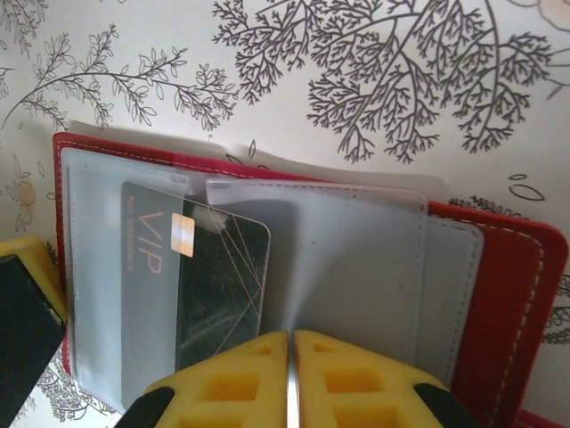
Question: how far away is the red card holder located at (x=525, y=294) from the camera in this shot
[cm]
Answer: about 7.0 centimetres

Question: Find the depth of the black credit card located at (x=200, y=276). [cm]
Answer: about 10.4 centimetres

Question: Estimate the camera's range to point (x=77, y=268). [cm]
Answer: about 13.3 centimetres

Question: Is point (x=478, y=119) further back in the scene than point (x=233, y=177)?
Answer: no

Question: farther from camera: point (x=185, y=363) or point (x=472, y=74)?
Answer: point (x=185, y=363)

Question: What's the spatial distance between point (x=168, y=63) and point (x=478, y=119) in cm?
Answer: about 8.8 centimetres

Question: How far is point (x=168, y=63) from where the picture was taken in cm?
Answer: about 10.6 centimetres

